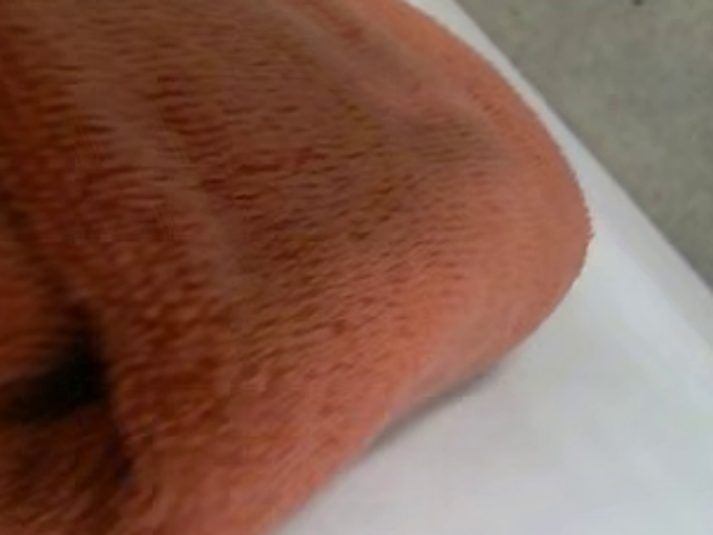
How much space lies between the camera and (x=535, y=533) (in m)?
0.219

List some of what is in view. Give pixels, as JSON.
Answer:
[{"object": "towel", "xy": [202, 226]}]

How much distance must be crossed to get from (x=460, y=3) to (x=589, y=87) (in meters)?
0.139

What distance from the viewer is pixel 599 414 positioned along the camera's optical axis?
30.2 cm

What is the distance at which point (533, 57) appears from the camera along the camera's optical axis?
2.439 feet

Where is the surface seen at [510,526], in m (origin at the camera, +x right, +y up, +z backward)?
(0.033, -0.056, -0.213)

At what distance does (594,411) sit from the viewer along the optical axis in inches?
11.82

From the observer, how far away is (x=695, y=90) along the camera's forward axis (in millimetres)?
677

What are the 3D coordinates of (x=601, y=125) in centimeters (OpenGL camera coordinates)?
(18.1, 10.7, -71.0)

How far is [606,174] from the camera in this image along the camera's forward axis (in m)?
0.692

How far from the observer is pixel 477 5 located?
2.541 feet

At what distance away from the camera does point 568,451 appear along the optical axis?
264 millimetres
